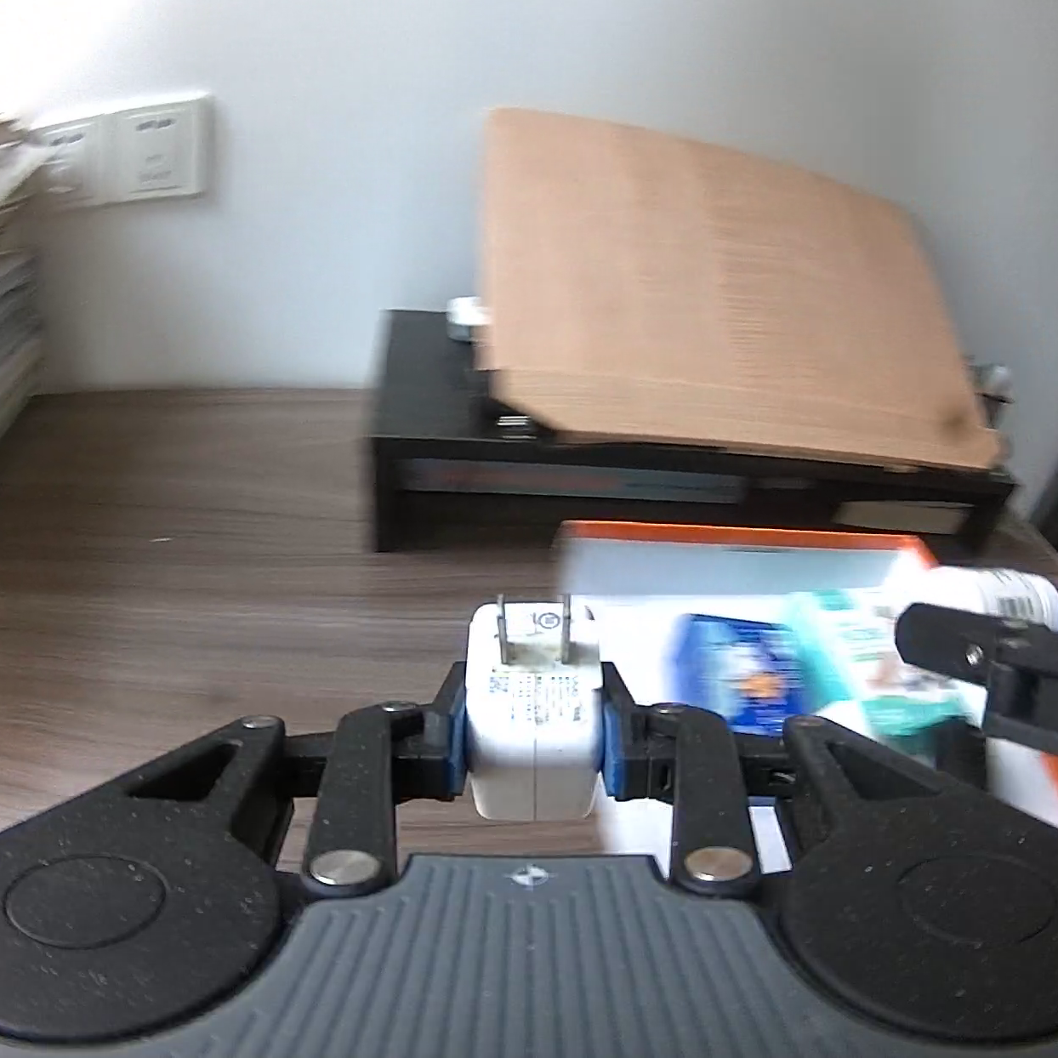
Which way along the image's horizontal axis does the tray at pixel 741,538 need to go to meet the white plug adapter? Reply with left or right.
left
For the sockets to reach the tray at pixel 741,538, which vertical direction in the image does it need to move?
down
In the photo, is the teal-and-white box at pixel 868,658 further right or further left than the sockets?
right
